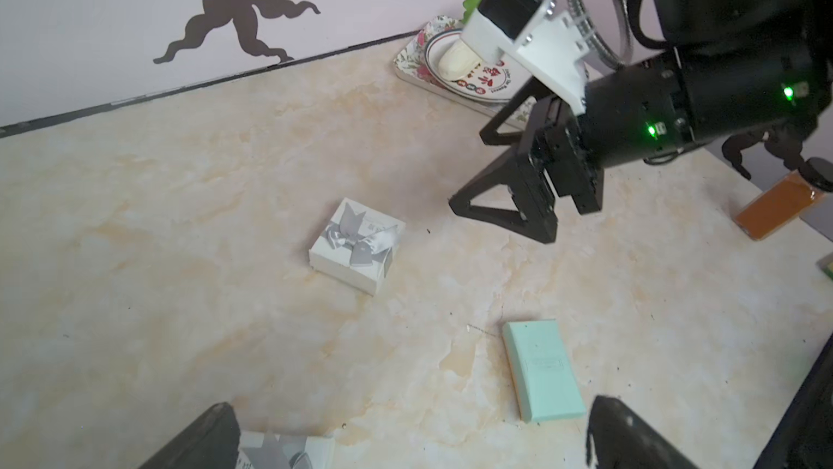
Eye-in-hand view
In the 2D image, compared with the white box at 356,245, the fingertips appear lower.
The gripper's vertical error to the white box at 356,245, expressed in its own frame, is 4.1 inches down.
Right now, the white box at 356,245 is 11.2 inches from the gripper tips.
